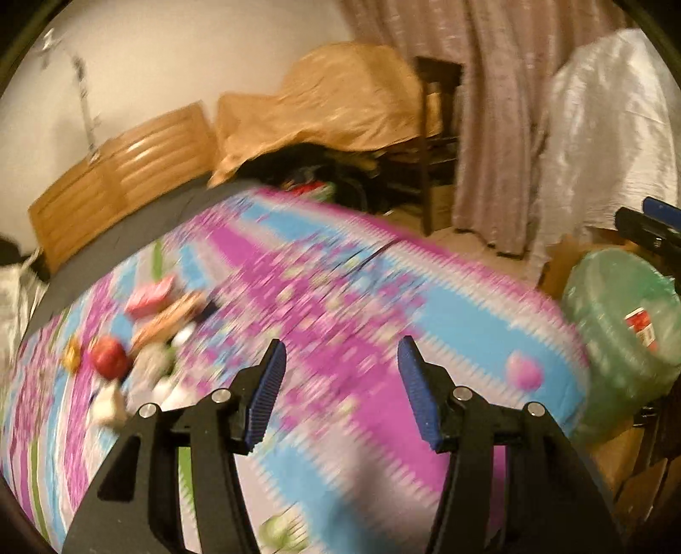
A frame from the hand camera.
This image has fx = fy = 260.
Can you tell how far the spot at [326, 377] is from the camera? (in centimeters)
Approximately 24.9 cm

Not the pixel distance, the real one: how far is the bed near [383, 298] from the spot at [354, 119]? (in centimeters)
Approximately 127.8 cm

Is it more than 200 cm from the camera to the spot at [192, 112]?
No

the depth at the bed near [383, 298]? (in centimeters)
Approximately 31.9 cm

